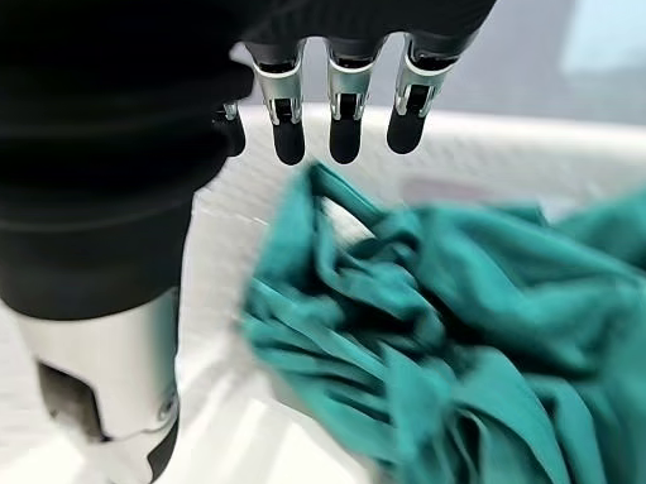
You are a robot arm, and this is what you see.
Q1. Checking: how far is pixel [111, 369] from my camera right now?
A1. 69 millimeters

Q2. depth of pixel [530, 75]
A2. 387 millimeters

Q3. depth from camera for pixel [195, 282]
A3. 224 millimeters

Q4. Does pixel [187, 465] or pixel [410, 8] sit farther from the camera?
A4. Pixel [187, 465]

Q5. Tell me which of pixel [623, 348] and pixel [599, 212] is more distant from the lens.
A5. Pixel [599, 212]

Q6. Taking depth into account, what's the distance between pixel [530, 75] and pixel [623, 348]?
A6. 334 millimeters

